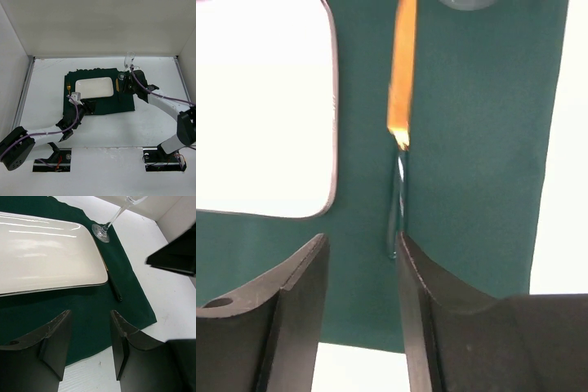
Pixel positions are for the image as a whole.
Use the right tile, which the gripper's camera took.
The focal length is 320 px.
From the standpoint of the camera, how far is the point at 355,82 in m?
0.261

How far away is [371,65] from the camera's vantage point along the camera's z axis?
256 mm

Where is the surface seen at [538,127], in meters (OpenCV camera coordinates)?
(0.098, -0.046, 0.221)

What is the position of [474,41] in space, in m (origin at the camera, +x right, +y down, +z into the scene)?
(0.058, -0.109, 0.230)

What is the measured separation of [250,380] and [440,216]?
7.75 inches

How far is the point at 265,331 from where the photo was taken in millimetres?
62

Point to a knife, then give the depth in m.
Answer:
[401, 74], 0.246 m

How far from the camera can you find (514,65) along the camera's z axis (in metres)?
0.221

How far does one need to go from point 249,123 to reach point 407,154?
0.443 ft

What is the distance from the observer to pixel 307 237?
0.280 metres

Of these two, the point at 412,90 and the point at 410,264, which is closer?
the point at 410,264

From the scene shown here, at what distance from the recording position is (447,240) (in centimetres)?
24.4

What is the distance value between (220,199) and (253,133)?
66 mm

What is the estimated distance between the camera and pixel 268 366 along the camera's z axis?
0.064m

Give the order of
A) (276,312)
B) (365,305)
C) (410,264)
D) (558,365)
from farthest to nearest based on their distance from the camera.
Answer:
(365,305) > (410,264) > (276,312) > (558,365)

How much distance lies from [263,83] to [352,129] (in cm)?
7.8

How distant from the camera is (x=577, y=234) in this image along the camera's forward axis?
0.746ft

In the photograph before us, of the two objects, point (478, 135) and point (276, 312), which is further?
point (478, 135)
